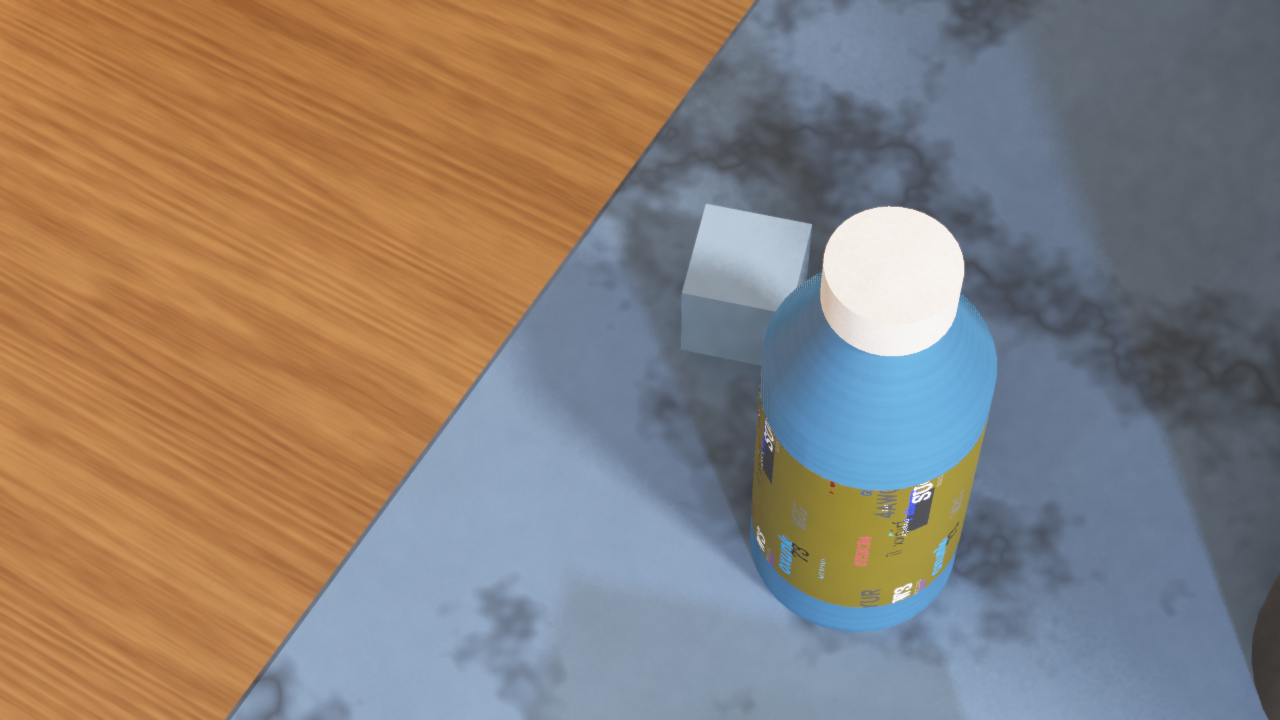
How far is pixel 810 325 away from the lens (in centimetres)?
53.7

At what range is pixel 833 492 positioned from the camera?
0.556 meters

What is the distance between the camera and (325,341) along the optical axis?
1.505 metres

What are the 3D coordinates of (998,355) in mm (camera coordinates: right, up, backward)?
(97, 1, -660)

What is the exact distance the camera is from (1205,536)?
631 mm

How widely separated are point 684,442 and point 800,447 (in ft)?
0.330

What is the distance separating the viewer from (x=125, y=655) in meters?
1.399

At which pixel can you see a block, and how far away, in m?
(740,280), 0.638 m

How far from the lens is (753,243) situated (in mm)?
644

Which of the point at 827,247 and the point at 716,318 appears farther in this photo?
the point at 716,318

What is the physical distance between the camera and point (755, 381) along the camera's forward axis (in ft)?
2.152

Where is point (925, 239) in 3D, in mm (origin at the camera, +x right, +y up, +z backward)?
(61, 26, -522)

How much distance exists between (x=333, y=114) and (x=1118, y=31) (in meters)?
0.945

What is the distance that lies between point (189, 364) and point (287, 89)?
0.706 feet

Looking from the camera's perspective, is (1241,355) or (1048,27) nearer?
(1241,355)

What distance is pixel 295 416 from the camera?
1.478 meters

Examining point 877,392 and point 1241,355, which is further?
point 1241,355

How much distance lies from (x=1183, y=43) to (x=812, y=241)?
5.15 inches
